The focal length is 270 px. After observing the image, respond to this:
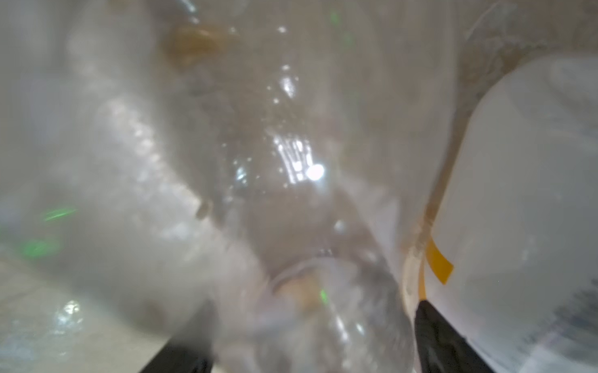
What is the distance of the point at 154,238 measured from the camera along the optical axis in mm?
104

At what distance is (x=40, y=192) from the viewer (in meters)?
0.084

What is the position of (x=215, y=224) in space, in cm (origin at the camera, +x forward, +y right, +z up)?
(10.5, -3.1, -1.3)

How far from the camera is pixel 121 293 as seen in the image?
0.118 metres

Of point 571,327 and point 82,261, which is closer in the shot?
point 571,327

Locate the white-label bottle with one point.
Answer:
[571, 217]

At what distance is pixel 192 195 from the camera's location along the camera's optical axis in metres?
0.095

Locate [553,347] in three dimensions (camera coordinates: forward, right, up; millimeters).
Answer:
(70, 65, -38)

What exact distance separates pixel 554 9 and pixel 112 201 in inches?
5.99

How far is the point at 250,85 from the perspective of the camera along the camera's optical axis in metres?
0.075

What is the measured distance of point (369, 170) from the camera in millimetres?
104

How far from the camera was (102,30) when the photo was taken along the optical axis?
0.201ft

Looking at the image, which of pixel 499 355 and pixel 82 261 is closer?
pixel 499 355

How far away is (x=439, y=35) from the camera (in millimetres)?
76

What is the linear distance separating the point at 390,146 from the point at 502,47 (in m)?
0.047

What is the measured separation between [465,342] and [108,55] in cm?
11.1

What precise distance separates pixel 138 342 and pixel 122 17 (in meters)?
0.139

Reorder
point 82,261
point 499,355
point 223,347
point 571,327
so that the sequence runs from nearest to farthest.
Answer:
point 571,327 < point 499,355 < point 82,261 < point 223,347
